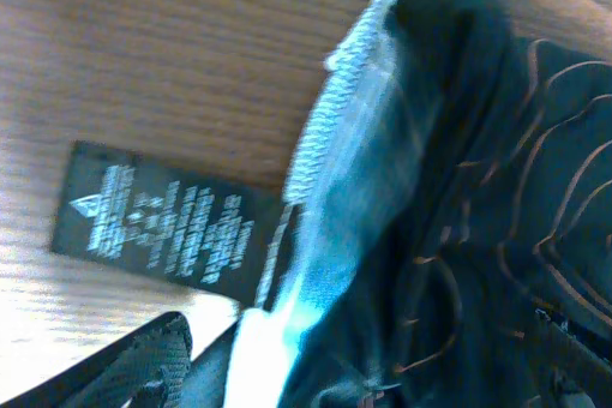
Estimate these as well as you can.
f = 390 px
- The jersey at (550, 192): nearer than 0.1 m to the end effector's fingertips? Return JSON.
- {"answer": true}
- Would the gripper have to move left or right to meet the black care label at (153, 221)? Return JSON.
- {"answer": "left"}
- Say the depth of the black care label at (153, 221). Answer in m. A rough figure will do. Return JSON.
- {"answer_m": 0.10}
